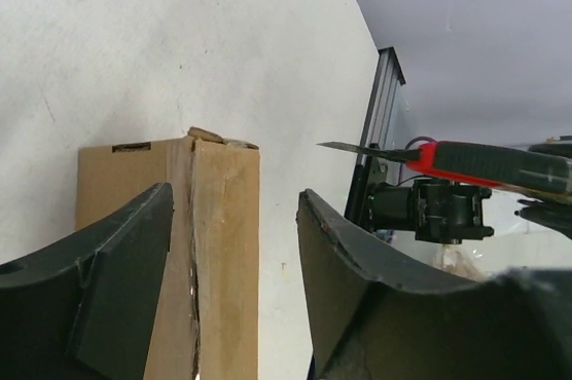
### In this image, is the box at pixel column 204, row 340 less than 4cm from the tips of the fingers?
No

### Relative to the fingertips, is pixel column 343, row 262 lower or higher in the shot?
Lower

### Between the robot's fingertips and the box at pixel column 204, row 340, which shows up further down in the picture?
The box at pixel column 204, row 340

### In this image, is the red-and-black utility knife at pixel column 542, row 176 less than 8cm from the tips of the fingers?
No

